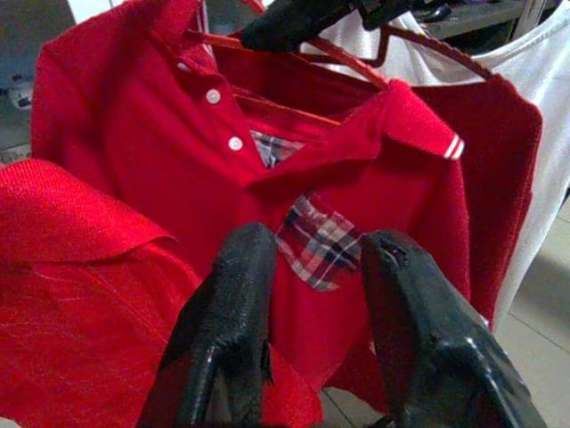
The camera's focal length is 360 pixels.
What's the distance from my viewpoint to pixel (431, 117) (cm)? Roughly is fine. Reply in plain English. -> The distance between the lens and pixel (431, 117) is 22 cm.
Which object, the red polo shirt seen at (294, 204) or pixel (402, 276), has more distance to the camera? Reply in plain English. -> Comparing pixel (402, 276) and the red polo shirt seen at (294, 204), the more distant object is the red polo shirt seen at (294, 204).
In three-dimensional space, how far apart are pixel (431, 117) and the red polo shirt seen at (294, 204) (cm)? Roughly is fine. Reply in plain English. -> Pixel (431, 117) and the red polo shirt seen at (294, 204) sit about 12 cm from each other.
For this photo, is pixel (300, 234) or pixel (429, 187) closer to the camera? Reply in plain English. -> Of the two, pixel (300, 234) and pixel (429, 187), the one nearest the camera is pixel (429, 187).
From where this photo was taken, how far away is pixel (294, 90) (cm)? Roughly is fine. Reply in plain English. -> Pixel (294, 90) has a depth from the camera of 30 cm.
